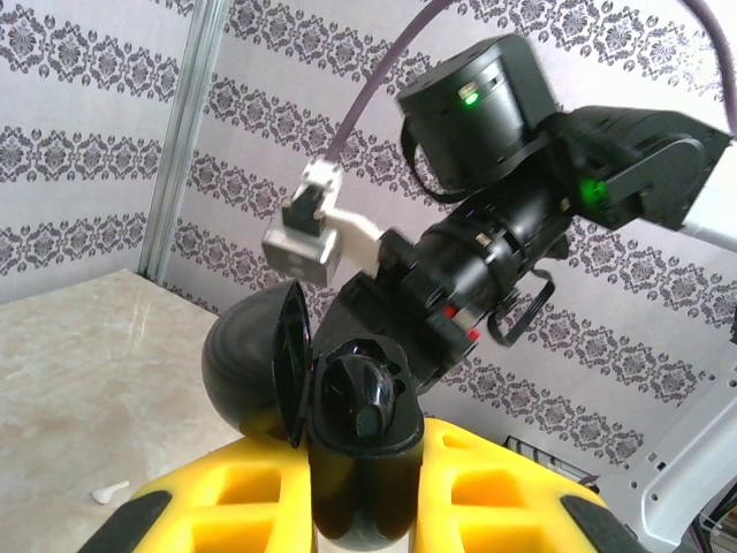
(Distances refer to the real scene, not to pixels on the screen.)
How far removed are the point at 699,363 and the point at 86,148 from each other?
3.122 feet

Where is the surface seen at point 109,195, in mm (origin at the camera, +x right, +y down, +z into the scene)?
(-406, -137, 727)

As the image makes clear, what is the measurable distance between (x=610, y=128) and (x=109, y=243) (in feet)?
2.54

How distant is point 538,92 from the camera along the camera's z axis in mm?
234

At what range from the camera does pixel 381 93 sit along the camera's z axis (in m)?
0.70

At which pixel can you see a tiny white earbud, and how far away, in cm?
[106, 492], 41.4 cm

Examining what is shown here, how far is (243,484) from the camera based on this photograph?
69mm

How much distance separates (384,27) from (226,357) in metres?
0.72

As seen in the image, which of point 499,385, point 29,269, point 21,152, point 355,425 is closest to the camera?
point 355,425

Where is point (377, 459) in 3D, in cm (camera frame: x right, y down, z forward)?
(0.2, 2.7, 6.8)

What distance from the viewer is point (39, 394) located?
0.49m

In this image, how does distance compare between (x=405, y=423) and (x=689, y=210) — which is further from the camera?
(x=689, y=210)

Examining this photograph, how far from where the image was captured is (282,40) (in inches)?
28.44

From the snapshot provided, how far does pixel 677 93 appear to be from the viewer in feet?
1.95

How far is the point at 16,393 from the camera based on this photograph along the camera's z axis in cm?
48.4

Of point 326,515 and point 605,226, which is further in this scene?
point 605,226

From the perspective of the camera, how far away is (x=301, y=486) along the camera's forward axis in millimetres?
64

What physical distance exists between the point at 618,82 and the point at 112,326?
78.8 cm

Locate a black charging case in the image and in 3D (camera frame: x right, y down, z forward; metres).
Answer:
[363, 490], at (0.000, 0.033, 0.071)
